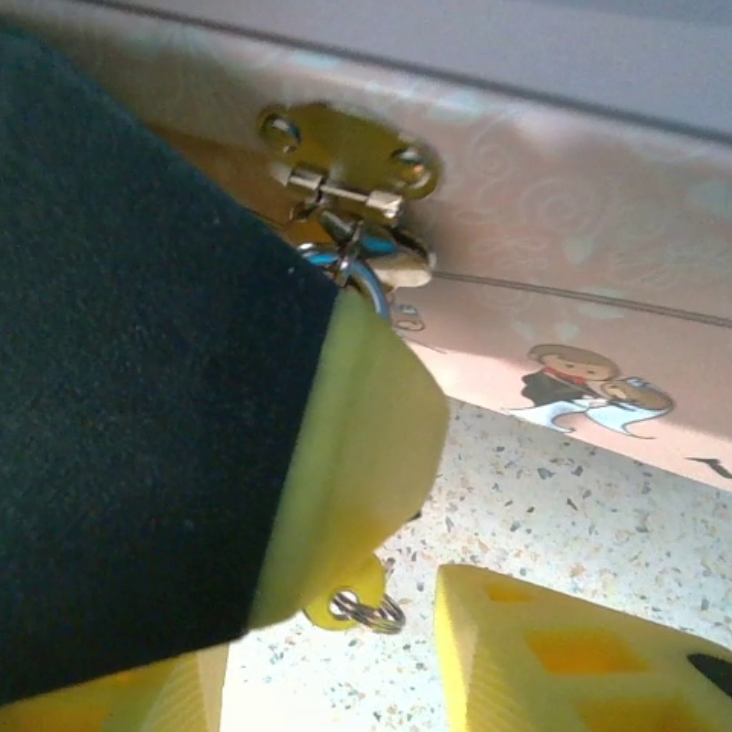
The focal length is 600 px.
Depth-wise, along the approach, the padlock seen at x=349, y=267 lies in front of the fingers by 1.7 centimeters.
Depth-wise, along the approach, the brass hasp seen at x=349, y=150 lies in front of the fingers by 0.7 centimeters.
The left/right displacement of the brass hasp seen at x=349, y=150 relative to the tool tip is 0.2 centimeters to the right.
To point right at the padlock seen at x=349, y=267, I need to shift 0.3 centimeters to the right and 4.7 centimeters up.
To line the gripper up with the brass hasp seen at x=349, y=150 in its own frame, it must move 6.4 centimeters up.
